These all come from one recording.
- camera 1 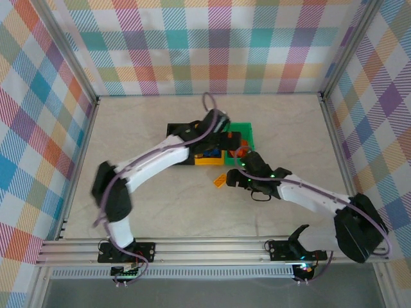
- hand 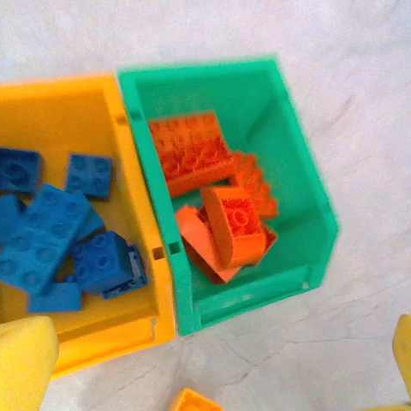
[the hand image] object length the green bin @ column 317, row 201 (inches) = 7
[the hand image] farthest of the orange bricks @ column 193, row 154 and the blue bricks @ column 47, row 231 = orange bricks
